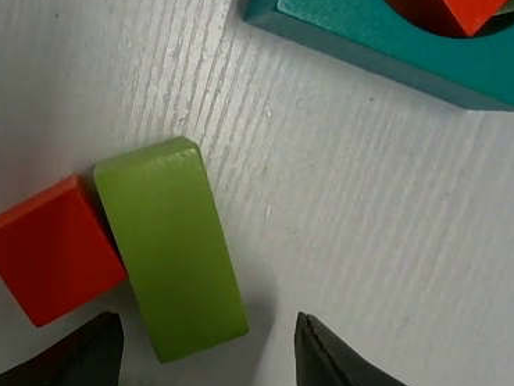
(1) Reading the image line by line, starting at the top like a page of text, which of the wood block tower @ (x=334, y=9) or the loose lime block @ (x=170, y=247) comes earlier?
[1] the wood block tower
[2] the loose lime block
Solution: 1
(2) Which side of the photo is the loose lime block @ (x=170, y=247) not on, left or right?
[1] left
[2] right
Solution: 2
(3) Would a robot be mistaken if it reported that the wood block tower @ (x=334, y=9) appears left of the loose lime block @ (x=170, y=247) in the camera image?
[1] no
[2] yes
Solution: 2
